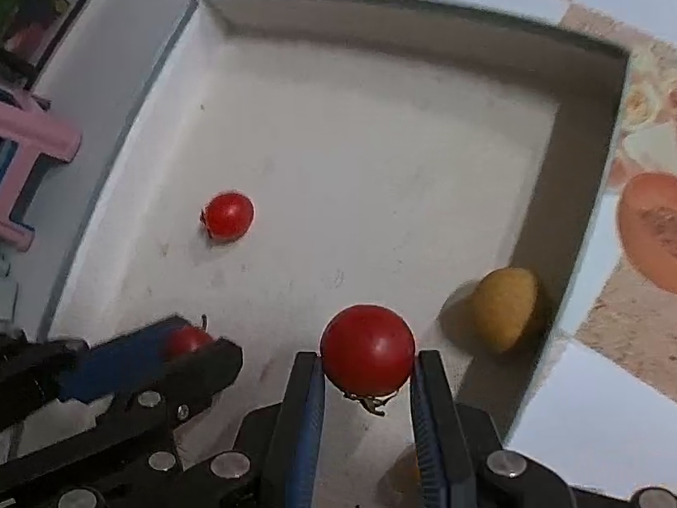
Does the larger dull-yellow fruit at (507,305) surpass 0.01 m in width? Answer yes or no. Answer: Yes.
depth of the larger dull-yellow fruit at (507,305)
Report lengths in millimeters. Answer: 148
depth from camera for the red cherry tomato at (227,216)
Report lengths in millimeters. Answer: 204
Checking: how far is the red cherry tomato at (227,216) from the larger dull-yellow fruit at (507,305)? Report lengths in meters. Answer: 0.117
